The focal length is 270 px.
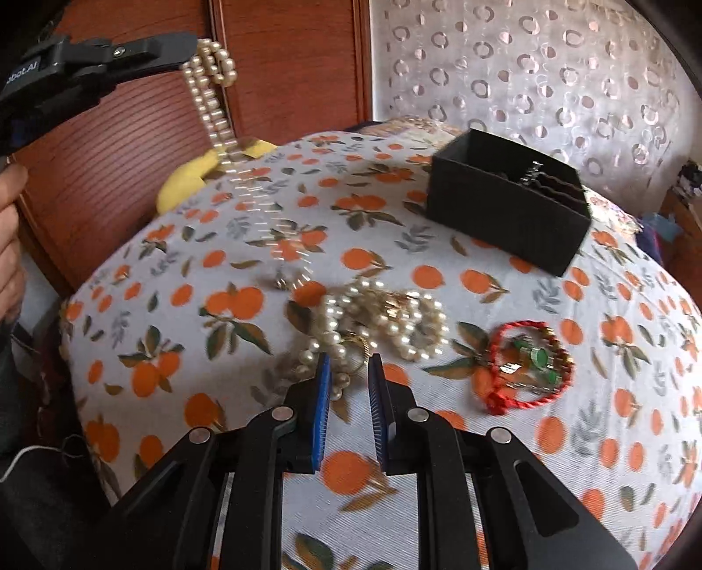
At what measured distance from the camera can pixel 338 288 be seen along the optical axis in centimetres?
17.0

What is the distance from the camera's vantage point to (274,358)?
0.14 metres

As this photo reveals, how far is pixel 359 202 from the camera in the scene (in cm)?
23.5

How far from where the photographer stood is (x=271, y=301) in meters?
0.17

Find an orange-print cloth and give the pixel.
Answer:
[220, 316]

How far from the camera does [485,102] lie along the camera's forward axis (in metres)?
1.38

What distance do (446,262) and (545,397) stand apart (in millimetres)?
112

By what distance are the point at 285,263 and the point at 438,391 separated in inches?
5.16

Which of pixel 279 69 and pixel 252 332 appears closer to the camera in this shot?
pixel 252 332

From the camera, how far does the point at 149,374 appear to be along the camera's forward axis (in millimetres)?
134

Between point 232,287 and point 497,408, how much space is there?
17.8 cm

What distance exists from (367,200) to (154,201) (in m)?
0.74

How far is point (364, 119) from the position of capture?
1.19 metres

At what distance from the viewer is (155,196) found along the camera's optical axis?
2.029 ft

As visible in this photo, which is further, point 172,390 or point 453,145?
point 453,145

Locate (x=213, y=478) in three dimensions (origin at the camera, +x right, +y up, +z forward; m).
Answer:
(-0.041, -0.054, 0.059)

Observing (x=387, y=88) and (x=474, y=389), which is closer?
(x=474, y=389)

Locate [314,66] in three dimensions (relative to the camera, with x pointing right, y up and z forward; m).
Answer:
(-0.140, 0.909, 0.778)
